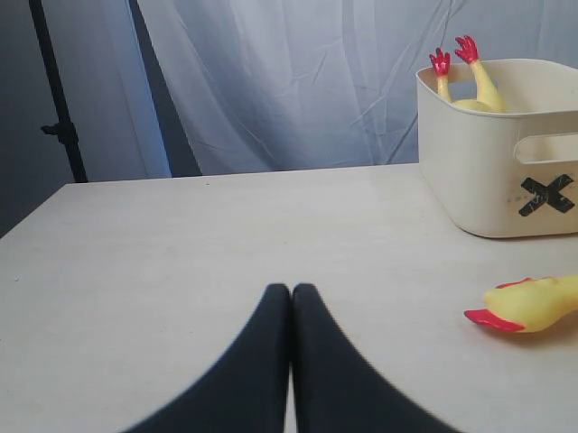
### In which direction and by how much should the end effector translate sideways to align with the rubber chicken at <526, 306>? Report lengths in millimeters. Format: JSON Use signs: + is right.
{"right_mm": 189}

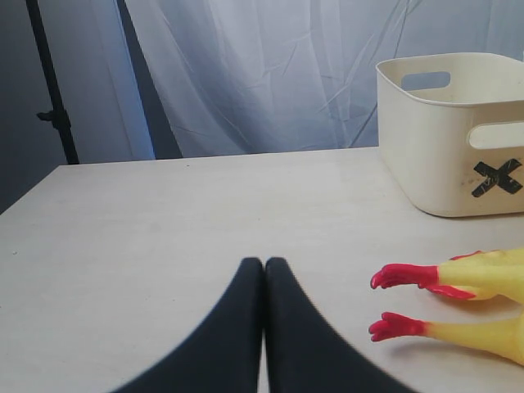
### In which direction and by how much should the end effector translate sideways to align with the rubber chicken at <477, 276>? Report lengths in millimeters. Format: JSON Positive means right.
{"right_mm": 188}

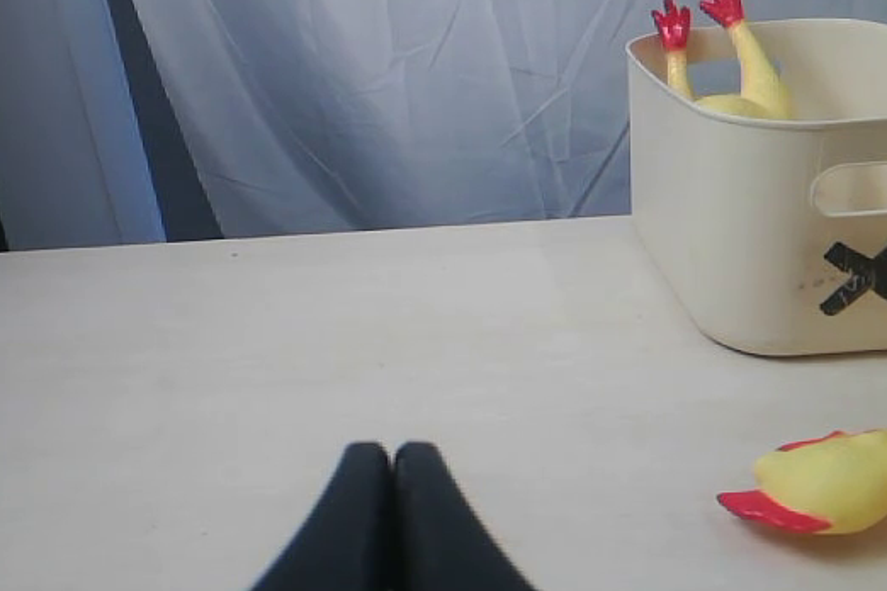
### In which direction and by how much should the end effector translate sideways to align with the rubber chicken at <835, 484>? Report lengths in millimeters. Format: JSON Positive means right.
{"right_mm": 189}

